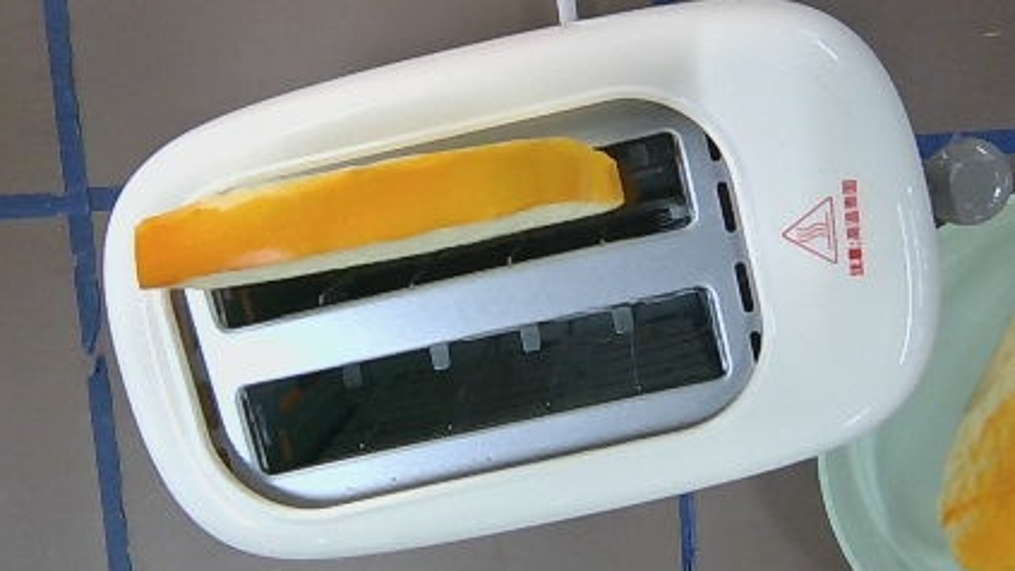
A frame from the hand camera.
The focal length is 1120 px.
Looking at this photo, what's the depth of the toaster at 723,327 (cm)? 29.5cm.
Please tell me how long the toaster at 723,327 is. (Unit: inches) 8.6in.
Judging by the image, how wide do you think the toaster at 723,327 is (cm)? 12.7cm.
